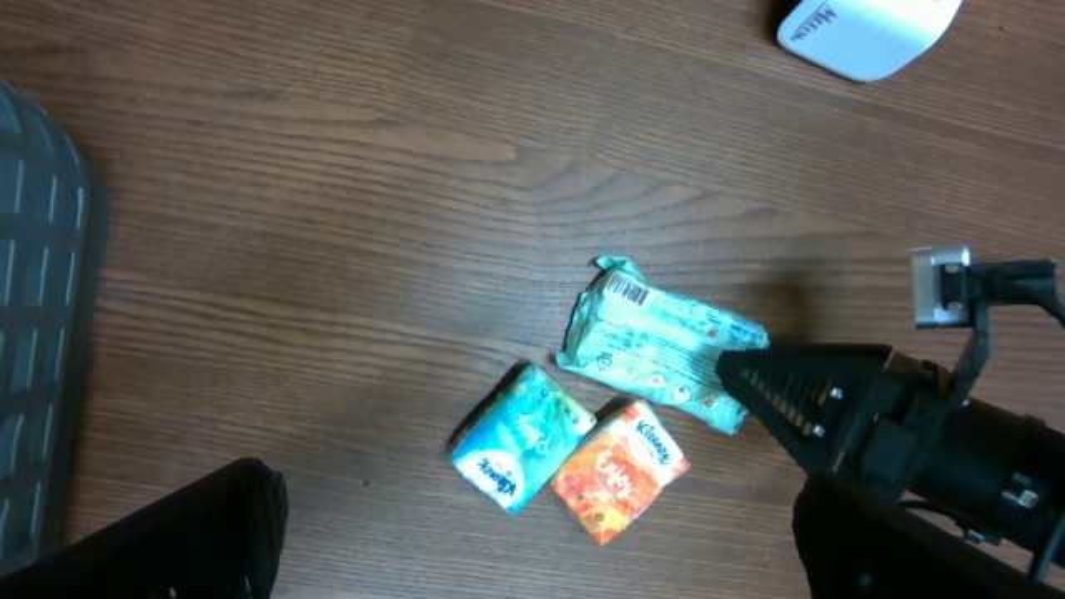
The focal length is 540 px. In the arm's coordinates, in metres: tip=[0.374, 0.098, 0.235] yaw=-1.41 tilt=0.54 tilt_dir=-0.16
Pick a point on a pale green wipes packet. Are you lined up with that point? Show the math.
Pale green wipes packet: at (649, 338)
Going straight down, the gripper lands at: (461, 376)
Offset right in the picture ≈ 0.112 m
Offset up in the picture ≈ 0.023 m
Picture right, in the arm's axes = (cos(yaw), sin(yaw)) = (cos(-1.41), sin(-1.41)) = (0.160, -0.987)
Picture up, in the arm's axes = (-sin(yaw), cos(yaw)) = (0.987, 0.160)
Move = offset right * picture right + offset up * picture up = 0.112 * (0.160, -0.987) + 0.023 * (0.987, 0.160) = (0.041, -0.107) m
New position = tip + move = (0.374, 0.098) + (0.041, -0.107) = (0.415, -0.009) m
Distance to move = sqrt(0.041^2 + (-0.107)^2) = 0.115 m
Lined up (within 0.02 m)? 0.115 >= 0.02, so no
